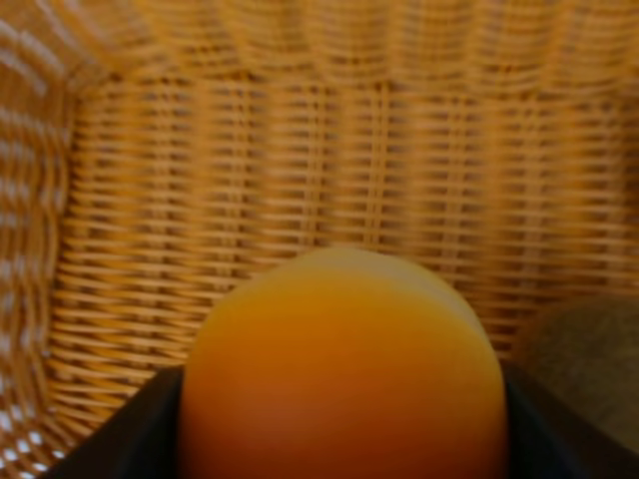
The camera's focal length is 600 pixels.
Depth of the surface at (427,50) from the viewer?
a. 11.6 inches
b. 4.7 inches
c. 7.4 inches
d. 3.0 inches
c
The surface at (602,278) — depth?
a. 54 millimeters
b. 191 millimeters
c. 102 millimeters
b
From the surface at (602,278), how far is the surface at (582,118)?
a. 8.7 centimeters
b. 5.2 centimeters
b
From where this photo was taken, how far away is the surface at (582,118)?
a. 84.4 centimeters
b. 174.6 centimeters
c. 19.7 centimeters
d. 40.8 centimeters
c
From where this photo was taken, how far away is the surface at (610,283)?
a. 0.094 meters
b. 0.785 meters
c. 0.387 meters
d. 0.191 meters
d
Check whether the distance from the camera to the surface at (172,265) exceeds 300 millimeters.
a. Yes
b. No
b
